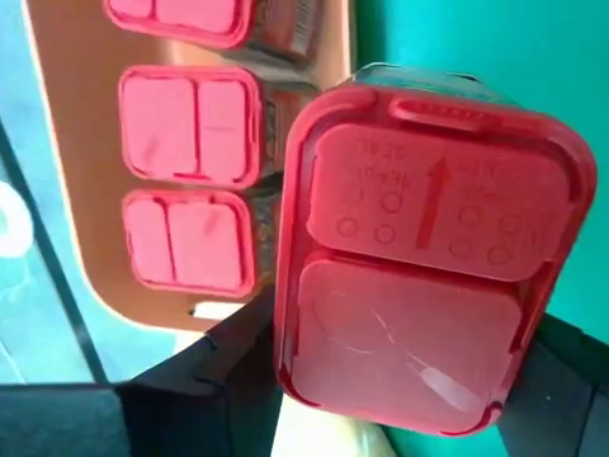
The distance from the camera to the lid near column 429, row 241 is sixty-three millimetres.
The spot at column 307, row 297 sits seventy-three millimetres from the camera.
The camera sees the spot at column 496, row 64 at a depth of one hundred eighty-two millimetres.
The estimated depth of the spot at column 372, row 86 from the camera is sixty millimetres.
In the comparison between the spot at column 511, row 344 and the spot at column 234, row 269, the closer to the camera is the spot at column 511, row 344.
The estimated depth of the spot at column 117, row 41 from the camera is two hundred seventeen millimetres.
The picture puts the spot at column 509, row 53 at a depth of one hundred seventy-nine millimetres.
The real-world distance between the lid near column 429, row 241 and the spot at column 307, row 297 is approximately twenty-three millimetres.
